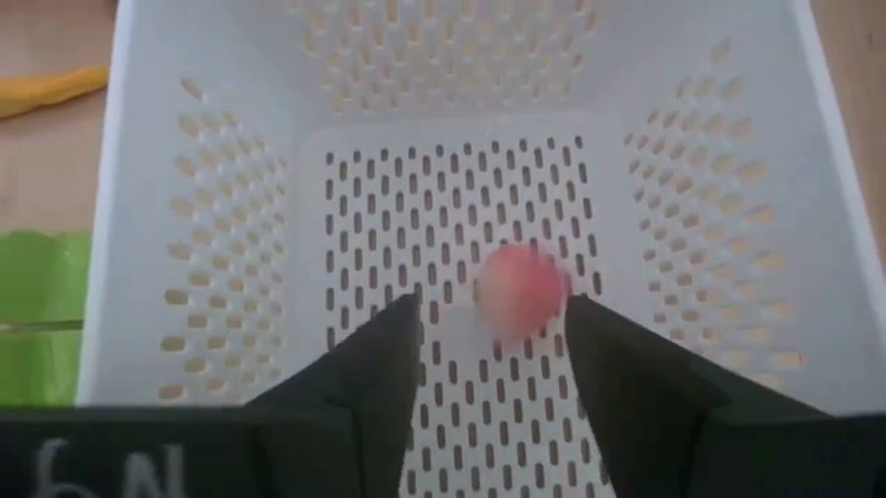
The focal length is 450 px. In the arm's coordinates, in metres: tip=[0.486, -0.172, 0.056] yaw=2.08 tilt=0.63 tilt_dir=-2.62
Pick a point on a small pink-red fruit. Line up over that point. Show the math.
Small pink-red fruit: pixel (522, 292)
Going straight down, the gripper lands at: (470, 340)
Error right in the image ~ 0.018 m
Error up in the image ~ 0.016 m
Image right, in the arm's axes = (cos(yaw), sin(yaw)) = (cos(2.08), sin(2.08)) = (-0.487, 0.873)
Image up, in the arm's axes = (-sin(yaw), cos(yaw)) = (-0.873, -0.487)
Move = error right * image right + error up * image up = 0.018 * (-0.487, 0.873) + 0.016 * (-0.873, -0.487) = (-0.023, 0.008) m
Goal = tip + move = (0.486, -0.172) + (-0.023, 0.008) = (0.463, -0.164) m
Length of the move = sqrt((-0.023)**2 + 0.008**2) = 0.024 m
Lined up before moving (within 0.02 m)? 0.024 >= 0.02, so no
